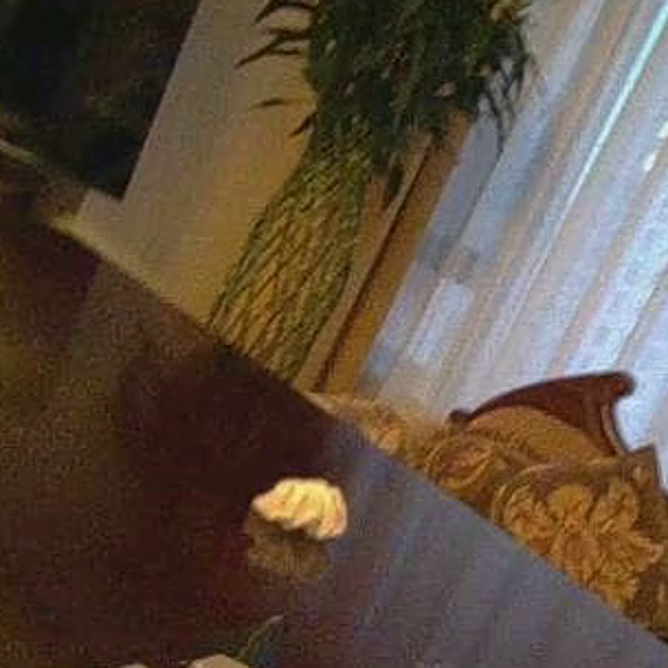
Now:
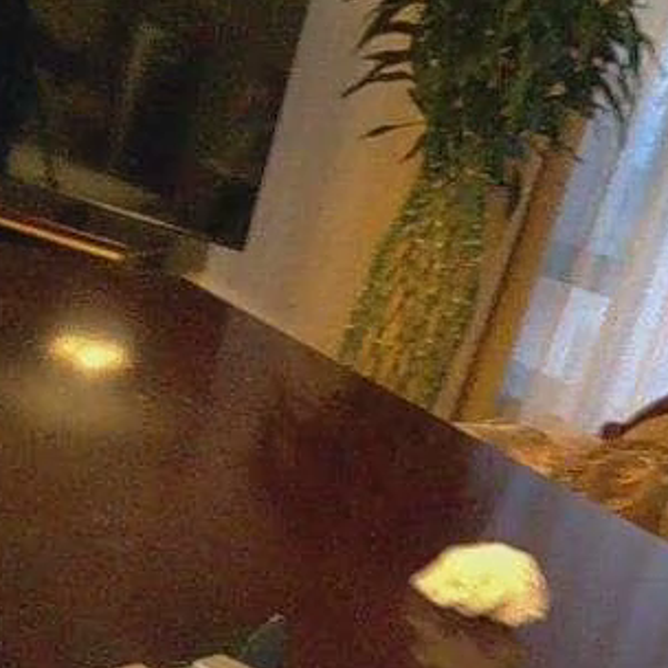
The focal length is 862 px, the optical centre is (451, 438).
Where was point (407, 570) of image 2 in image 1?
[246, 498]
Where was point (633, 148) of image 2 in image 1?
[510, 156]
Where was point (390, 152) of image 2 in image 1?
[278, 125]
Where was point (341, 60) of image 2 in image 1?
[240, 29]
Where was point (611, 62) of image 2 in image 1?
[498, 73]
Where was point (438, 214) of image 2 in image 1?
[319, 192]
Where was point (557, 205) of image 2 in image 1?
[435, 197]
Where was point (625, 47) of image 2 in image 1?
[511, 62]
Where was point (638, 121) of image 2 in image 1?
[516, 132]
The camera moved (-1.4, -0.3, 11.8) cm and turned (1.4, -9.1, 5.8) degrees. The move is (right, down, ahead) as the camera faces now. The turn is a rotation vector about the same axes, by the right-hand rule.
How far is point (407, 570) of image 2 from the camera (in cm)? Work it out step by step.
Same point in image 1: (246, 498)
Lens distortion: small
With the camera's turn undone = (246, 498) rotated by (-1.4, 9.1, -5.8) degrees = (394, 531)
Parallax in y = 531 - 570 = -39 px
Pixels from centre = 531 - 438 = 93 px
Depth = (focal length * move down - pixels from centre * move ahead) / parallax = (862 * (-0.3) - 93 * 11.8) / (-39) = (-258.6 - 1097.4) / (-39) = -1356 / (-39) = 34.8 cm
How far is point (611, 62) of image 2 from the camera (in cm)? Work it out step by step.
Same point in image 1: (498, 73)
Lens distortion: small
With the camera's turn undone = (498, 73) rotated by (-1.4, 9.1, -5.8) degrees = (599, 81)
Parallax in y = 81 - 62 = 19 px
Pixels from centre = 81 - 438 = -357 px
Depth = (focal length * move down - pixels from centre * move ahead) / parallax = (862 * (-0.3) - (-357) * 11.8) / 19 = (-258.6 - (-4212.6)) / 19 = 3954 / 19 = 208.1 cm
